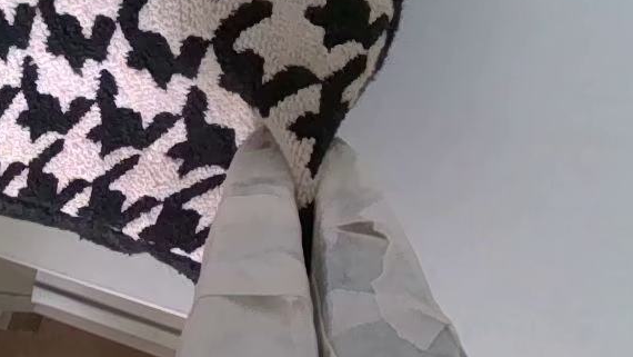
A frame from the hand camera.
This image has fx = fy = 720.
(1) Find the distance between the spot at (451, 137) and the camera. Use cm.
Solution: Roughly 20.8 centimeters
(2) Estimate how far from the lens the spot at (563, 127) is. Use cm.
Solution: Roughly 19.7 centimeters
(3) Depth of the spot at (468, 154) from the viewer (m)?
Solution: Roughly 0.206 meters
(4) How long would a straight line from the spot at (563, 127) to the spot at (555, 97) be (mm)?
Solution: Roughly 8 millimeters
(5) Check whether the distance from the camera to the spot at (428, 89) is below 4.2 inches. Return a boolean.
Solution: False
